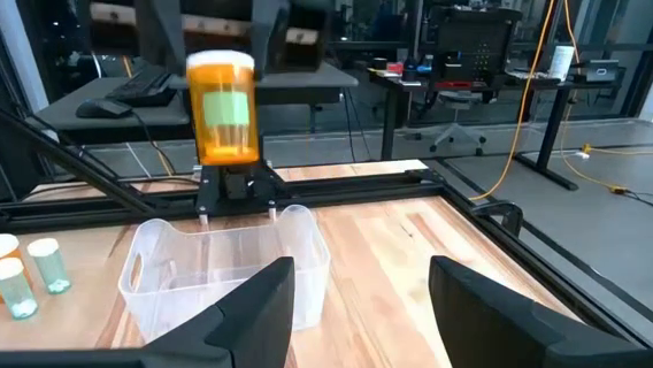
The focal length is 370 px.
Question: Comparing closeness to the camera, which of these claims is accurate: the white cap located at column 6, row 268 is nearer or the orange bottle located at column 221, row 69 is nearer?
1) the white cap is nearer
2) the orange bottle is nearer
Answer: 2

Question: Suppose a check flags an error unless the white cap located at column 6, row 268 sits right of the gripper from the camera's view. Would the check pass?
1) yes
2) no
Answer: 2

Question: Suppose a hand presses on the camera-view right side of the orange bottle located at column 221, row 69 and shoves it sideways; will the orange bottle located at column 221, row 69 go toward the gripper or away from the gripper?
1) away from the gripper
2) toward the gripper
Answer: 1

Question: Would panning the wrist camera slightly left bring the white cap located at column 6, row 268 nearer the image centre?
1) yes
2) no
Answer: 1

Question: With y measured downward from the top of the image, whose center has the higher y number, the orange bottle located at column 221, row 69 or the white cap located at column 6, row 268?
1) the white cap
2) the orange bottle
Answer: 1

